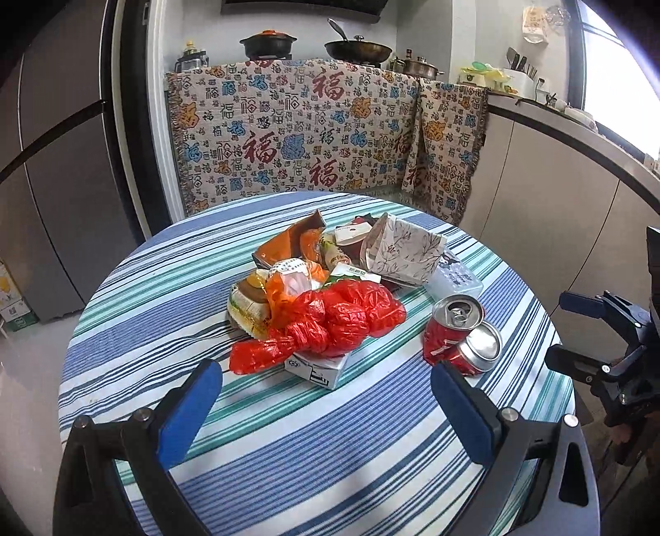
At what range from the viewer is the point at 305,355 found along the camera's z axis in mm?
188

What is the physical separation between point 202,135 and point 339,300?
814 millimetres

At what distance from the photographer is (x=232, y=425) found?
0.572 ft

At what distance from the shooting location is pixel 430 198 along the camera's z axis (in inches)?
39.89

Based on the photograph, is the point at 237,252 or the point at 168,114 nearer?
the point at 237,252

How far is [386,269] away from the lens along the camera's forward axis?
263 millimetres

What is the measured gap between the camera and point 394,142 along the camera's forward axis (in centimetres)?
94.6

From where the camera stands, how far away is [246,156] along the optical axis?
78.0cm

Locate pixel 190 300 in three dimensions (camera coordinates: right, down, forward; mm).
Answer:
(-163, 20, 273)

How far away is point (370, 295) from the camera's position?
195 millimetres

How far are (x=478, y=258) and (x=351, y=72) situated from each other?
80.5 cm

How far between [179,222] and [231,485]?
1.438 ft

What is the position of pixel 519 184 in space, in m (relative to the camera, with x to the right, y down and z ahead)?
(0.663, -0.340, 0.625)

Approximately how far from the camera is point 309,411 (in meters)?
0.190

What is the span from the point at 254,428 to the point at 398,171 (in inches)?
45.99

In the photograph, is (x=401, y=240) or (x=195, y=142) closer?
(x=401, y=240)

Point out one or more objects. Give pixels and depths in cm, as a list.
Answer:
- crushed red can (462, 334): 21.6 cm
- red plastic bag (330, 322): 18.0 cm
- patterned paper bag (406, 254): 26.1 cm
- round table (289, 454): 16.2 cm
- flat white carton (318, 369): 19.1 cm
- orange wrapper (289, 243): 26.1 cm

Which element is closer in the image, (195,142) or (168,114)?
(168,114)
